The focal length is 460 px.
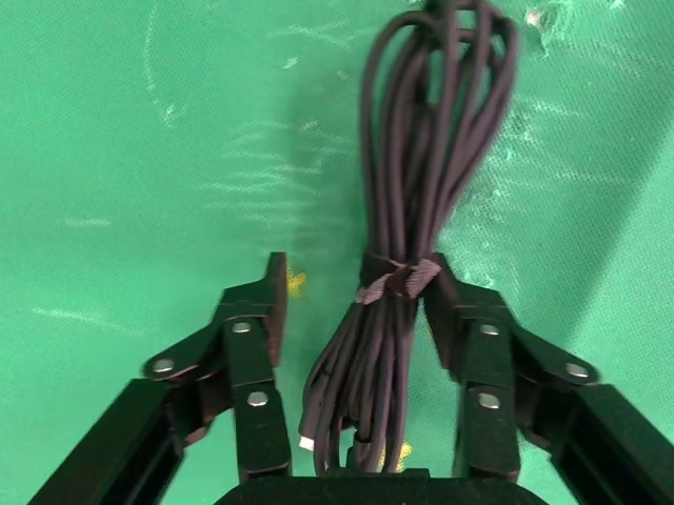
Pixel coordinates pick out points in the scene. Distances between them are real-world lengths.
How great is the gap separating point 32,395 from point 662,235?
270 millimetres

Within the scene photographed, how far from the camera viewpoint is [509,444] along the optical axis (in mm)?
83

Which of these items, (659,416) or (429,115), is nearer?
(429,115)

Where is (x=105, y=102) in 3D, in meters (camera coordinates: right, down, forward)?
(-0.088, -0.057, 0.172)

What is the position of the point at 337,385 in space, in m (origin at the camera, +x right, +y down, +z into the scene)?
(0.000, 0.048, 0.163)

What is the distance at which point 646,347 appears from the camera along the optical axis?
18.1 cm

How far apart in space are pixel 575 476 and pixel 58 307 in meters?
0.195

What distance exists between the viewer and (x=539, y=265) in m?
0.176

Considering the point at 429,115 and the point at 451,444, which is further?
the point at 451,444

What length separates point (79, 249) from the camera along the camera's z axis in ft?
0.607

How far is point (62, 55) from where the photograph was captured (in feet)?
0.557

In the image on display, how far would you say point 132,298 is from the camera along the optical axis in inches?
7.41

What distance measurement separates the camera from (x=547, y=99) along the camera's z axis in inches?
6.43

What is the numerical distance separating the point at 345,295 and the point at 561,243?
0.085 meters

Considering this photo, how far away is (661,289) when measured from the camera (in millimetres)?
176

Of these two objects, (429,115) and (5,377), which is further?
(5,377)

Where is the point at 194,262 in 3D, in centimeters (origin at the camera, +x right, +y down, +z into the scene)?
(-5.7, 0.4, 18.3)

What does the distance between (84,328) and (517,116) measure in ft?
0.632

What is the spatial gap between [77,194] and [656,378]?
9.56 inches

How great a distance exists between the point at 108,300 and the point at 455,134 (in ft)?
0.495

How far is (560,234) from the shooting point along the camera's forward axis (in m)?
0.173
